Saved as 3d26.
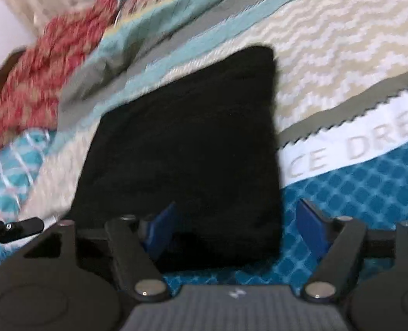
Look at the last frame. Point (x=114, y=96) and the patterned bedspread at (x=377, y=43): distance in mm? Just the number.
633
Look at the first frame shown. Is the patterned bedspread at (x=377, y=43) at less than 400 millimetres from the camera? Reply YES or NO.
YES
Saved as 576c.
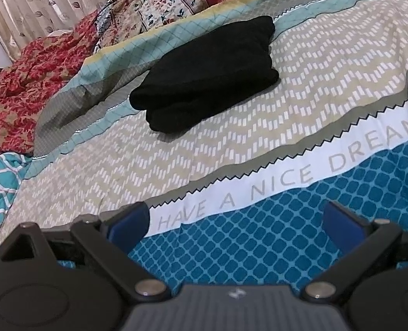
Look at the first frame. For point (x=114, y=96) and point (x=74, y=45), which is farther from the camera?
point (x=74, y=45)
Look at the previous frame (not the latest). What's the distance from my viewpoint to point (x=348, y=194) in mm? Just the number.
154
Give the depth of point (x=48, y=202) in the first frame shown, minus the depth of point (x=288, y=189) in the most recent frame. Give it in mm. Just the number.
321
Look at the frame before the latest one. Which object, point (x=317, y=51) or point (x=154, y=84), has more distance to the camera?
point (x=154, y=84)
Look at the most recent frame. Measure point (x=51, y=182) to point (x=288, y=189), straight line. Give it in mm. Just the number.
582
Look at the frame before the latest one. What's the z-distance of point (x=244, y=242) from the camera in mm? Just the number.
147
